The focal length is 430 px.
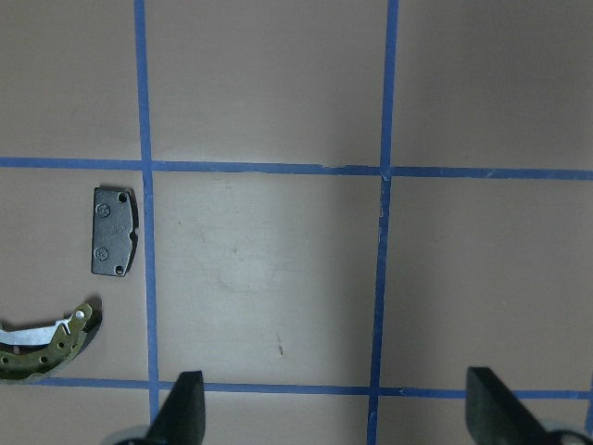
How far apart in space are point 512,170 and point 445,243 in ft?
0.32

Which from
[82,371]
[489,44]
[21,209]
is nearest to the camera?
[489,44]

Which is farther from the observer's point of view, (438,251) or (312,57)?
(438,251)

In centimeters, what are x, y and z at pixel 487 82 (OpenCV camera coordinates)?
(18.3, -13.8, 41.6)

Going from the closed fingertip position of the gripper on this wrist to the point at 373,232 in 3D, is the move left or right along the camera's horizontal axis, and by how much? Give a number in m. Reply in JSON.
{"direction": "right", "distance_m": 0.064}

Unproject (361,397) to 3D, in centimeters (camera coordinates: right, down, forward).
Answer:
(6.9, 19.0, 47.2)

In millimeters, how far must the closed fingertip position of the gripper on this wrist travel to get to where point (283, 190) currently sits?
291

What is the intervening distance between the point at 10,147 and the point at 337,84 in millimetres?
334

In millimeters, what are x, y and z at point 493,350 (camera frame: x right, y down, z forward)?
(209, 136, 461)

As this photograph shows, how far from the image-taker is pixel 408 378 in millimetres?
467

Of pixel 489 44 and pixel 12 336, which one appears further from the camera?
pixel 12 336

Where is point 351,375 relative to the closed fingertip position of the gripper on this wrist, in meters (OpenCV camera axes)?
(0.045, 0.106, 0.307)

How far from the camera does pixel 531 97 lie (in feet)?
1.37

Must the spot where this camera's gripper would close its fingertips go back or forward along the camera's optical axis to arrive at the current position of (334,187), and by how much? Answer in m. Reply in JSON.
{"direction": "forward", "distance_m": 0.274}

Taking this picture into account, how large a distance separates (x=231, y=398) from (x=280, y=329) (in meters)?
0.10

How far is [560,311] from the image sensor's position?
453mm

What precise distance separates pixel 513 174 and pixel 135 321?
16.54 inches

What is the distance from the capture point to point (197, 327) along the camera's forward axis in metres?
0.46

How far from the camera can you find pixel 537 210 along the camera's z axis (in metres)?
0.44

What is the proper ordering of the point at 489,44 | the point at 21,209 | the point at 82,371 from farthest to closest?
the point at 82,371 → the point at 21,209 → the point at 489,44

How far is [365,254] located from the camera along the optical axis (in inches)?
17.53

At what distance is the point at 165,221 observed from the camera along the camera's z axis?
1.451 ft

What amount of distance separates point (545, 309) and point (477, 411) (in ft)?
1.24

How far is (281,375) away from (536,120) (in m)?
0.37

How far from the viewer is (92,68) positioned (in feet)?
1.37

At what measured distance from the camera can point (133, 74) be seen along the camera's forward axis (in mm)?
419
